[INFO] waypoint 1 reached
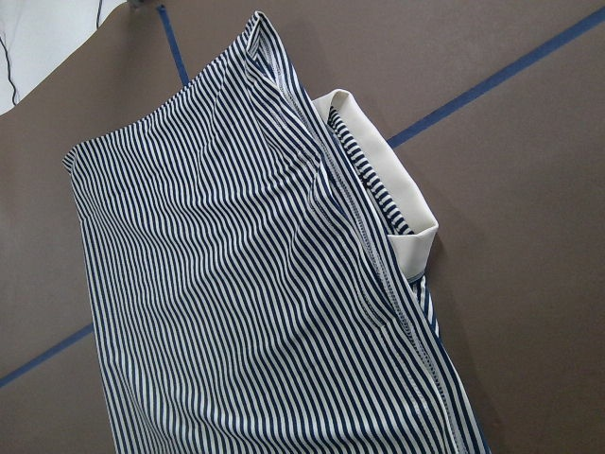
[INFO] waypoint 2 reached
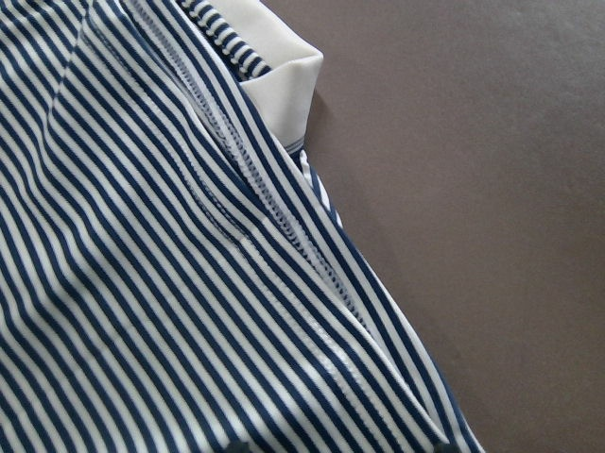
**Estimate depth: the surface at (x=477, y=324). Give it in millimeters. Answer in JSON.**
{"value_mm": 174}

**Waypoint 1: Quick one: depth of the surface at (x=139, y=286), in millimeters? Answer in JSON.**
{"value_mm": 454}

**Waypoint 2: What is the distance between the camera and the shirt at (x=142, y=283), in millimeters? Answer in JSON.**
{"value_mm": 176}

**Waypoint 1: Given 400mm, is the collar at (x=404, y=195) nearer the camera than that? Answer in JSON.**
{"value": true}

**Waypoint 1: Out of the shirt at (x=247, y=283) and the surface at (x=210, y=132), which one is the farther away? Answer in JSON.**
{"value": "surface at (x=210, y=132)"}

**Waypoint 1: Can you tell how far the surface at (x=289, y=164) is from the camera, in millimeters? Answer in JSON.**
{"value_mm": 396}

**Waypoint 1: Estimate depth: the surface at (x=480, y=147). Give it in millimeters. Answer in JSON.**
{"value_mm": 335}

